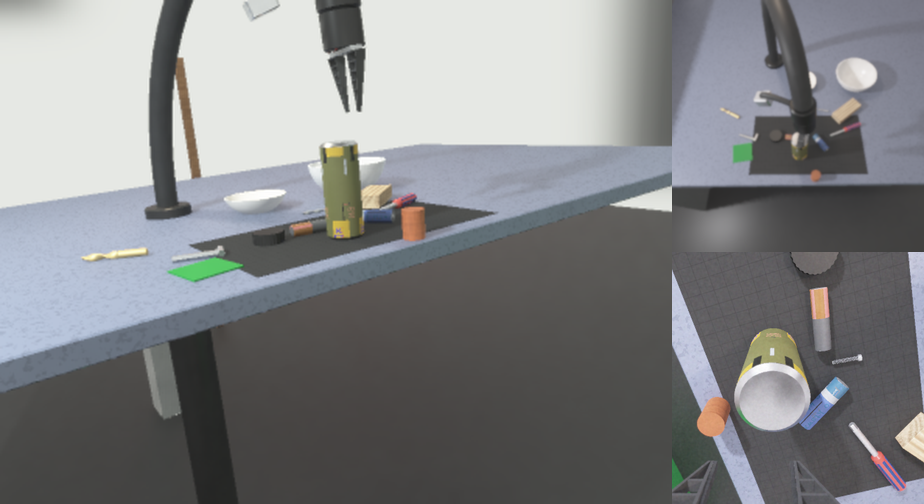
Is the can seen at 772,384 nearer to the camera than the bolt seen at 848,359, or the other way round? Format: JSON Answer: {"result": "can"}
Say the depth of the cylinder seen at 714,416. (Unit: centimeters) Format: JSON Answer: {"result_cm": 28.5}
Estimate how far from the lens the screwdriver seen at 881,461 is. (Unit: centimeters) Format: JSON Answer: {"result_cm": 35.3}
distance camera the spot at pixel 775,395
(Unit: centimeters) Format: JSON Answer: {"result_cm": 17.9}
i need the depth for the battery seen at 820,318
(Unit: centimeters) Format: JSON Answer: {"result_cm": 27.8}
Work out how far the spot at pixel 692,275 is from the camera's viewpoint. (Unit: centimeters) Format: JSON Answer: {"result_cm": 26.9}
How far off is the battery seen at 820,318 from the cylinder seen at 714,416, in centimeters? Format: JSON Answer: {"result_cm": 15.5}
